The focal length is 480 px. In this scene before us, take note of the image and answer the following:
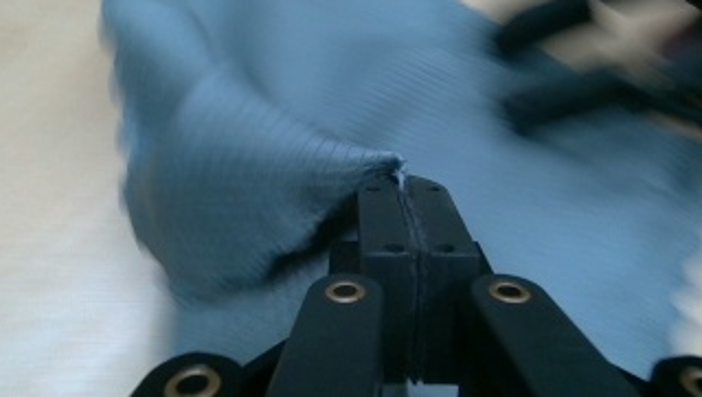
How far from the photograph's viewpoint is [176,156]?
114 millimetres

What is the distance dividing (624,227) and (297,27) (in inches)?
5.59

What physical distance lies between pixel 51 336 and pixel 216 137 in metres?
0.077

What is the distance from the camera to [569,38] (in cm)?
17.8

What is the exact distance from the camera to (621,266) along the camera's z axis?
160 mm

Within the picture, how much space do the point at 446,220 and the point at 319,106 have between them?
3.70 inches

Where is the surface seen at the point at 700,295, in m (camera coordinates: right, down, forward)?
(0.117, 0.032, 0.159)

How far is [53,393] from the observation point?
0.419 ft

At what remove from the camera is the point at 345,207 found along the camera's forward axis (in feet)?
0.411

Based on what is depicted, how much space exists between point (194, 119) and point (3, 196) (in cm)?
8.0

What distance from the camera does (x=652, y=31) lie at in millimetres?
211

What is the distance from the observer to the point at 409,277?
8.0 cm

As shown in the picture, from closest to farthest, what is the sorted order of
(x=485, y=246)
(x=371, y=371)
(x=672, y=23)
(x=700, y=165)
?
1. (x=371, y=371)
2. (x=485, y=246)
3. (x=700, y=165)
4. (x=672, y=23)

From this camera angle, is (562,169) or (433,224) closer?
(433,224)

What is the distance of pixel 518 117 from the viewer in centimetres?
17.0

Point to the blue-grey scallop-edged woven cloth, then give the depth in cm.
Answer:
(325, 66), 18.2 cm

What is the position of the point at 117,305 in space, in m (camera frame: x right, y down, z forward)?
(-0.068, 0.031, 0.139)

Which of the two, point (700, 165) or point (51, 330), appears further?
point (700, 165)
